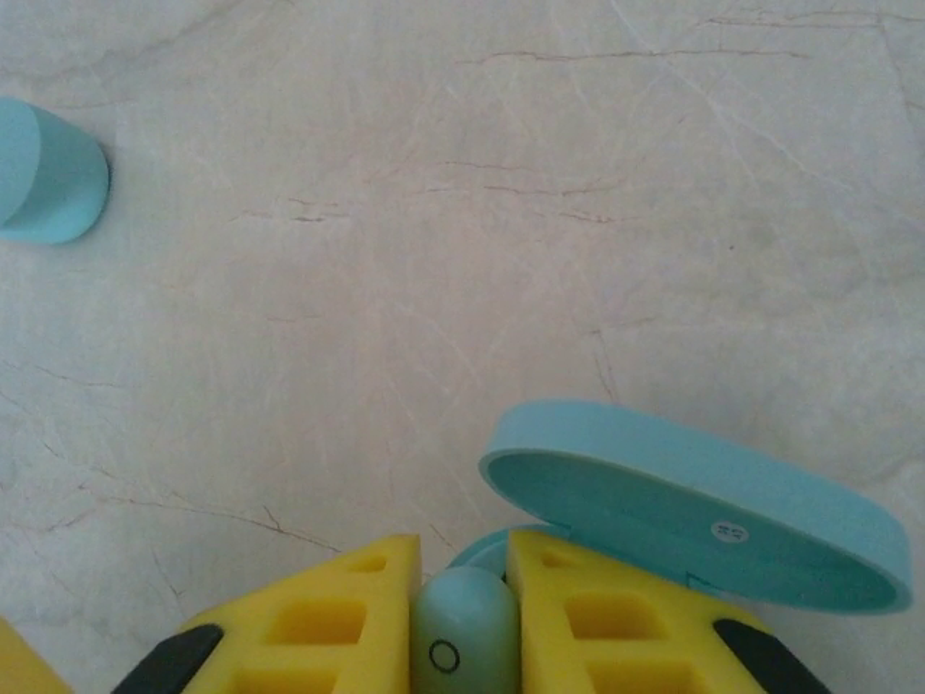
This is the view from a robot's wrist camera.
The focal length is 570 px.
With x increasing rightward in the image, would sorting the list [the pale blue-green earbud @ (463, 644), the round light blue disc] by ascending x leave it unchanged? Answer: No.
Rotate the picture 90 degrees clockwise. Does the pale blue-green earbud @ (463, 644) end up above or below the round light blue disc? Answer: Below.
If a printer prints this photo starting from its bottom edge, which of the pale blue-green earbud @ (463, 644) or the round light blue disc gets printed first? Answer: The pale blue-green earbud.
